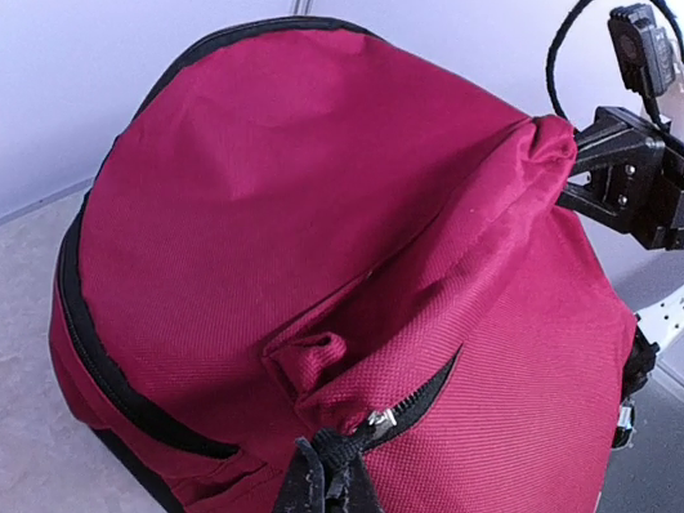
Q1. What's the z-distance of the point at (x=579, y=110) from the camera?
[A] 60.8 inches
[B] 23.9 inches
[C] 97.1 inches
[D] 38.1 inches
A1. [B] 23.9 inches

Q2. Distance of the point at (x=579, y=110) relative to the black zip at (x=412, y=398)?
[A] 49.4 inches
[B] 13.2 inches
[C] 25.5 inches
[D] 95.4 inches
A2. [C] 25.5 inches

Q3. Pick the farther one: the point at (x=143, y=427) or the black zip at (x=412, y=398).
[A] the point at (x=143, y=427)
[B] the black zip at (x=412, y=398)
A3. [A] the point at (x=143, y=427)

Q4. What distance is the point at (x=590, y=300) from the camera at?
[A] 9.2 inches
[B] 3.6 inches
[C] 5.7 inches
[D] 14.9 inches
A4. [A] 9.2 inches

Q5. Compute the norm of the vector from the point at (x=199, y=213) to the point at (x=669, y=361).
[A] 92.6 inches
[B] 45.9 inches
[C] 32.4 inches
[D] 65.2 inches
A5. [C] 32.4 inches

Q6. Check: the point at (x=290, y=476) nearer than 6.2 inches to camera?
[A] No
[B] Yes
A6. [B] Yes

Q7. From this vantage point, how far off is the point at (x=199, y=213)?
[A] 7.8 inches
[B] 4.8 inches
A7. [A] 7.8 inches

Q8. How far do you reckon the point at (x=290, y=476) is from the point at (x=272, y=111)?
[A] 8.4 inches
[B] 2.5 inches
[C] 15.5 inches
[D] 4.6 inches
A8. [A] 8.4 inches

